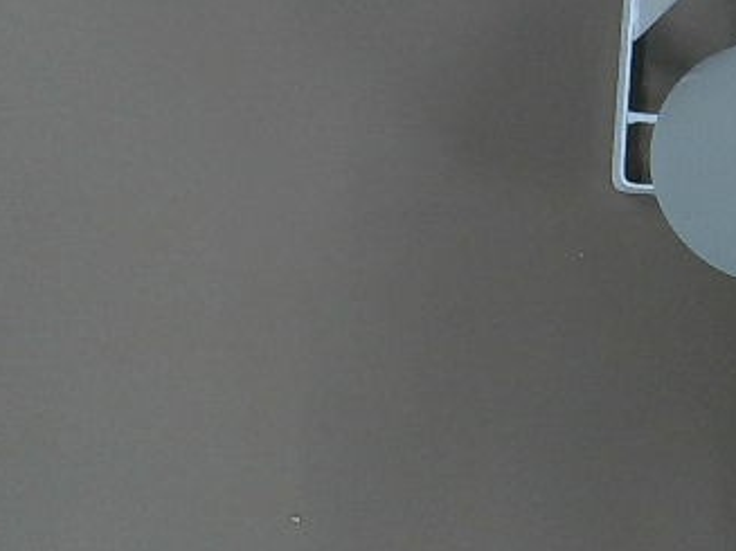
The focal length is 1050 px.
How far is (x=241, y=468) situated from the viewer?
0.406 m

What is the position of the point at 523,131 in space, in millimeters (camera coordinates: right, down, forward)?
(61, -56, 412)

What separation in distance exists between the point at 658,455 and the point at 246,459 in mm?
158

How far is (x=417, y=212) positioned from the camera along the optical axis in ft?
1.347

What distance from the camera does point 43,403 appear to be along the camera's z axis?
16.03 inches

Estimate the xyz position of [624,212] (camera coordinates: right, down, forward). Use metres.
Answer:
(0.099, -0.024, 0.411)

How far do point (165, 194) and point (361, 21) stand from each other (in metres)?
0.104

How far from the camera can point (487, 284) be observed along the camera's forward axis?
1.343ft

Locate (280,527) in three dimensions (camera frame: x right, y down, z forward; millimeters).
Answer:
(-34, 97, 405)

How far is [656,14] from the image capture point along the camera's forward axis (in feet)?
1.220

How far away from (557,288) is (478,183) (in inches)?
2.01

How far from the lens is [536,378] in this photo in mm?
408

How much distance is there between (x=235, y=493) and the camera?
1.332ft

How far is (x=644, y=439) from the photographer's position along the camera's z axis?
0.407 metres

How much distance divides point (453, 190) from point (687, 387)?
0.117 metres

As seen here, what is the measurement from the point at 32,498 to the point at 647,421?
0.240 metres

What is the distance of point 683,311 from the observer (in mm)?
409

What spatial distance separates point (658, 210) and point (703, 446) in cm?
9.2
